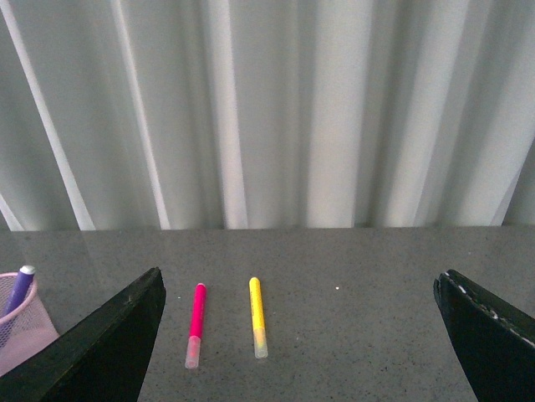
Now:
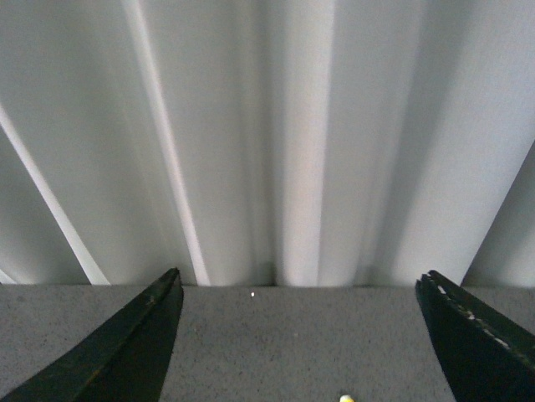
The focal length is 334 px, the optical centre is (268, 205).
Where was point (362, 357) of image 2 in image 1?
[271, 260]
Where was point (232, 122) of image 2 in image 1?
[186, 102]
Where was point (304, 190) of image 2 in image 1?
[231, 146]
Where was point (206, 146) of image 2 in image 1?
[168, 114]
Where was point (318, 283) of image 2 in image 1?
[248, 226]
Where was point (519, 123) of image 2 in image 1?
[353, 100]
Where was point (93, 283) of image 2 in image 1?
[82, 229]
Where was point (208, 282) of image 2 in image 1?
[169, 226]
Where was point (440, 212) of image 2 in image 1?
[326, 168]
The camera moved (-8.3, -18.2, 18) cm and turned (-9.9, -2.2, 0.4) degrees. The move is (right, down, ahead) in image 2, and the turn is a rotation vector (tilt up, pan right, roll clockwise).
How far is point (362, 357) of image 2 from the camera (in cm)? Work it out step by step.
Same point in image 1: (271, 260)
Lens distortion: small
With the camera's turn undone = (271, 260) rotated by (9.9, 2.2, -0.4) degrees = (284, 202)
Disparity in y = 202 − 357 = -155 px
Pixels from centre = 202 − 205 = -3 px
Depth = (focal length × move down − pixels from centre × move ahead) ÷ disparity = (334 × (-18.2) − (-3) × 18) ÷ (-155) = (-6078.8 − (-54)) ÷ (-155) = -6024.8 ÷ (-155) = 38.9 cm
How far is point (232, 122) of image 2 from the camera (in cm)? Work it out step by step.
Same point in image 1: (186, 102)
Lens distortion: small
With the camera's turn undone = (186, 102) rotated by (9.9, 2.2, -0.4) degrees = (193, 36)
Disparity in y = 36 − 122 = -86 px
Pixels from centre = 36 − 205 = -169 px
Depth = (focal length × move down − pixels from centre × move ahead) ÷ disparity = (334 × (-18.2) − (-169) × 18) ÷ (-86) = (-6078.8 − (-3042)) ÷ (-86) = -3036.8 ÷ (-86) = 35.3 cm
